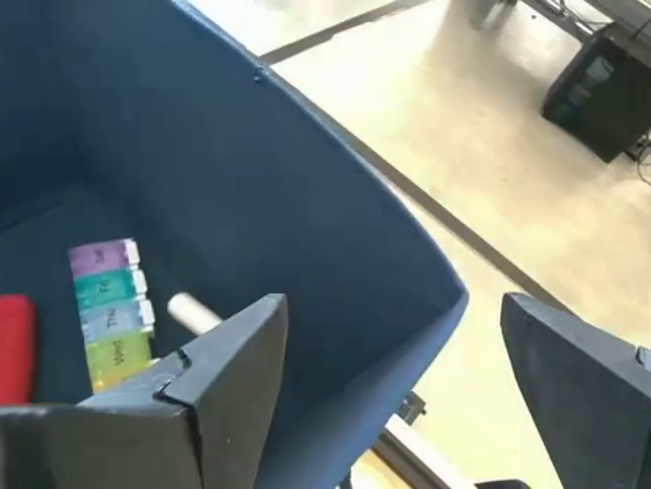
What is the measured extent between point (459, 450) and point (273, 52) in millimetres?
1808

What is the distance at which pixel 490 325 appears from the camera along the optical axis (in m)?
1.50

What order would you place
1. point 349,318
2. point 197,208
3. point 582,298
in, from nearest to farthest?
point 349,318, point 197,208, point 582,298

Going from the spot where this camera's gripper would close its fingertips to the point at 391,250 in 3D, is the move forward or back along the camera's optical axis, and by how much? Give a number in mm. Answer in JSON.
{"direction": "forward", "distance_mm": 135}

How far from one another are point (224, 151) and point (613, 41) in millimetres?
2258

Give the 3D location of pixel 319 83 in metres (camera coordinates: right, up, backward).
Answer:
(-0.025, 0.731, -2.012)

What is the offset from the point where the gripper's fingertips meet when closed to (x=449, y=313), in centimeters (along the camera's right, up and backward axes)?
(3.9, -1.5, -9.7)

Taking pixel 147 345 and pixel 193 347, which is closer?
pixel 193 347

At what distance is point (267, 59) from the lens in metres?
2.03

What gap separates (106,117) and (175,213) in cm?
9.3

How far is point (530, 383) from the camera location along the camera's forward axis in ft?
0.30

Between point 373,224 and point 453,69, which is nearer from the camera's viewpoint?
point 373,224

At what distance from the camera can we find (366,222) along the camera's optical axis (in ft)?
0.82

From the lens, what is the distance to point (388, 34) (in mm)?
2361

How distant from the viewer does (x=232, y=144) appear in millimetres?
304

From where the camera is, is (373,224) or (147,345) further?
(147,345)

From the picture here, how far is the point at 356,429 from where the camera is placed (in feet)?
0.59

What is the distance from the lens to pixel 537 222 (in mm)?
1822

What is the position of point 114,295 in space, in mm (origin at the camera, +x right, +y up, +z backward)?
(-185, -45, -406)

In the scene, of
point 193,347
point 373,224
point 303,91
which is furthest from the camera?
point 303,91

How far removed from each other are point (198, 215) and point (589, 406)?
0.34 metres

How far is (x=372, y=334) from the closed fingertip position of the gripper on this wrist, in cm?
17.9

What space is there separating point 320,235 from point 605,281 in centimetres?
185.1

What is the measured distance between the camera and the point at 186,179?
0.35m

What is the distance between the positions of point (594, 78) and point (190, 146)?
230.6cm

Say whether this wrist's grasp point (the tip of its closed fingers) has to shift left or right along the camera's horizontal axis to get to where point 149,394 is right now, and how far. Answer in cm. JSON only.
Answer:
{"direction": "left", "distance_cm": 4.4}

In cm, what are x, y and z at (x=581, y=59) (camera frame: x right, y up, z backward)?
(123.1, 89.3, -200.7)
